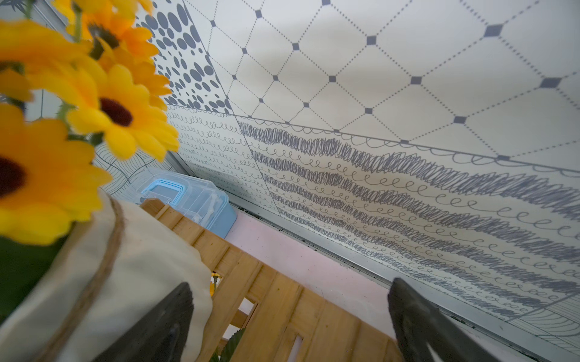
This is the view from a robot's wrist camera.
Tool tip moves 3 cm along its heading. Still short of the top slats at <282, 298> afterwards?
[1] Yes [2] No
2
